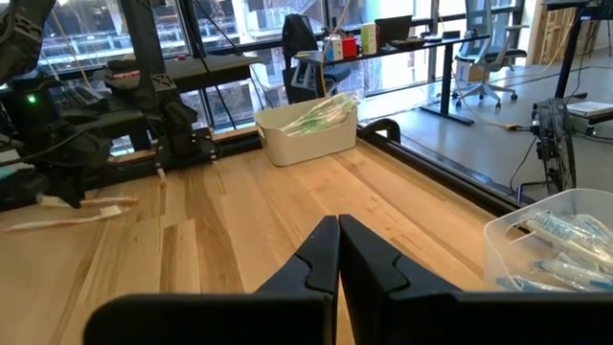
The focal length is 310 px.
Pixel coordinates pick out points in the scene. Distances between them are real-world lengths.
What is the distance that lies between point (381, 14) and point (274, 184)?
375.9cm

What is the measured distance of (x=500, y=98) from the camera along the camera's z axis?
345.1 cm

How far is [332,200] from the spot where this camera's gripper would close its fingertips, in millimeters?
364

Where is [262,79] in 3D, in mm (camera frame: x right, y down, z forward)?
(-571, -1075, 3579)

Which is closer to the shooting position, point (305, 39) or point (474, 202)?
point (474, 202)

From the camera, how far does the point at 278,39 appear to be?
3454 mm

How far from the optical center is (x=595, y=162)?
6.883 ft

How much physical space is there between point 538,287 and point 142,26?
0.663 m

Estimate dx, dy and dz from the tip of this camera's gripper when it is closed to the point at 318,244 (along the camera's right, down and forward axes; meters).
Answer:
(-0.009, 0.000, -0.030)

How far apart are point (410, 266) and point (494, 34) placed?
3.917m

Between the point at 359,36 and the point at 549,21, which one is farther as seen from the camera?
the point at 549,21

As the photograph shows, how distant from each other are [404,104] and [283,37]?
5.172ft

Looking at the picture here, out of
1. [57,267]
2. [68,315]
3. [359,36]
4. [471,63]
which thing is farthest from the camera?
[471,63]

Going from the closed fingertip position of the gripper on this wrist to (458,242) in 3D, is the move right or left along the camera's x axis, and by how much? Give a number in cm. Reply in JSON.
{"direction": "right", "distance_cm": 15.8}

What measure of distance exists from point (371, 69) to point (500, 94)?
150.3cm

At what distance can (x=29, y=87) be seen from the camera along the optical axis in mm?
434

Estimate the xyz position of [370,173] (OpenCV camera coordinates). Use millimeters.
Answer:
(99, 3, 534)

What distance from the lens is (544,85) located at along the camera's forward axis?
12.266ft

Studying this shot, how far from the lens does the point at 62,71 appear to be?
2877 mm

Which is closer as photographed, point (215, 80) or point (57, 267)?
point (57, 267)

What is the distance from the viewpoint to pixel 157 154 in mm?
645

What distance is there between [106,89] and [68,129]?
0.663m

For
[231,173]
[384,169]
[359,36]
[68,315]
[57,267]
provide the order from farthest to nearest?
[359,36] > [231,173] > [384,169] > [57,267] > [68,315]

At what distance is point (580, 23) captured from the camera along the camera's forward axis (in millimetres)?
2546

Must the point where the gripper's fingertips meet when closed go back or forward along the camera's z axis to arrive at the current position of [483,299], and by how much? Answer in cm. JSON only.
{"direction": "back", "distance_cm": 7.5}

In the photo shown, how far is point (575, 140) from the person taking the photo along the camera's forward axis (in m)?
2.438

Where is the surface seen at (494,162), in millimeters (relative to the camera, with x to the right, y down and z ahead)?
(1325, -71, 2242)
